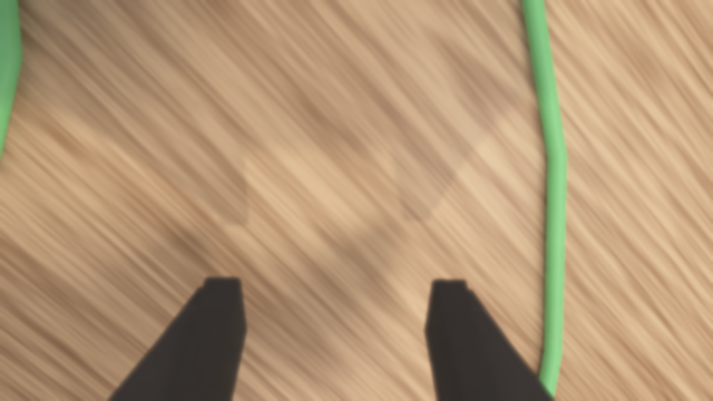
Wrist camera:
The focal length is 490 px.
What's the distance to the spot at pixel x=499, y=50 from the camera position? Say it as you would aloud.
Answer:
Nine centimetres.
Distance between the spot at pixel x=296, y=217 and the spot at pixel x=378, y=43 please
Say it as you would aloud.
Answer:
Four centimetres.
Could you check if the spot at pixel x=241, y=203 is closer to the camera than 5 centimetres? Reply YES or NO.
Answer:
NO.
